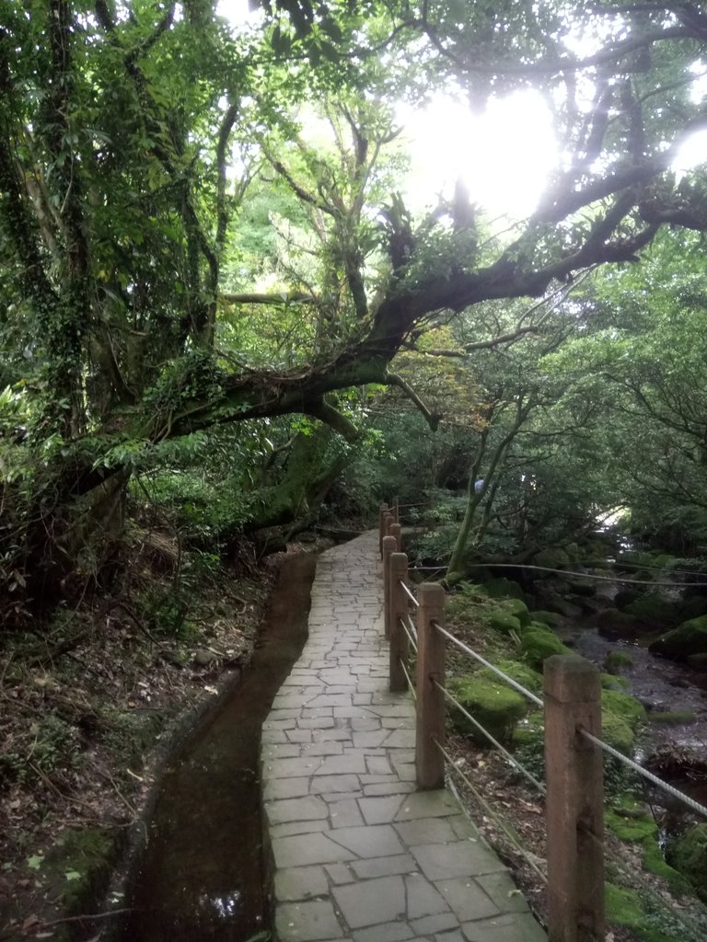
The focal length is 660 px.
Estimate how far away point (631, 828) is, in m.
4.527
